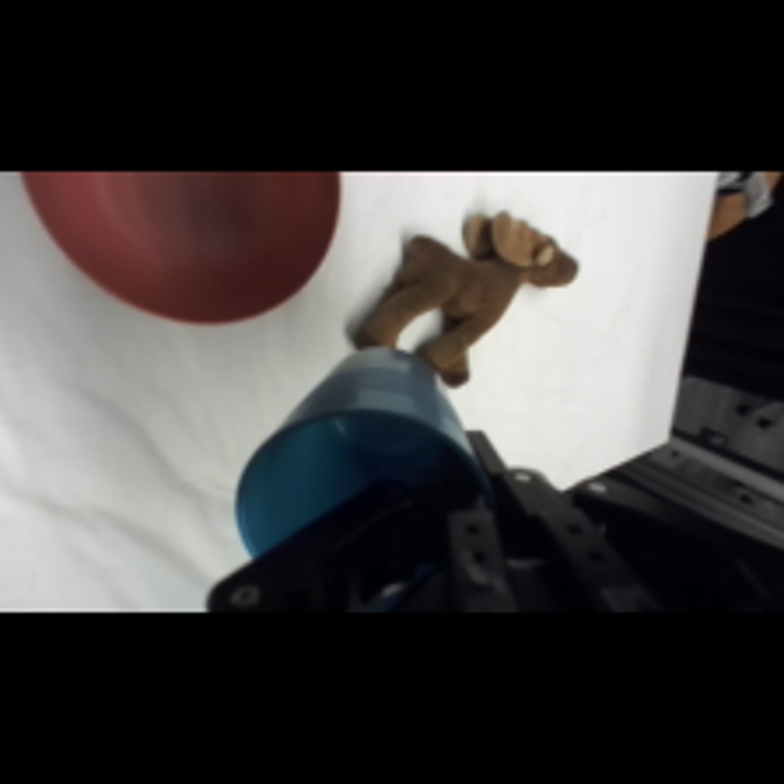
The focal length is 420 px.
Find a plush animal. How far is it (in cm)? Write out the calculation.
Position in the image: (509, 253)
Opposite edges: (409, 244), (489, 327)
Size in pixels = sqrt((489 - 409)**2 + (327 - 244)**2) = 115 px
Actual size ~ 11.1 cm
Depth = focal length * actual size / size in pixels = 420 * 11.1 / 115 = 40.5 cm
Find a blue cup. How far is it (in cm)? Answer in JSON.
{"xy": [337, 432], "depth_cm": 19.0}
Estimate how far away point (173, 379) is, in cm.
33.7
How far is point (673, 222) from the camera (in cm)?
55.6
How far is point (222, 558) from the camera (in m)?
0.411
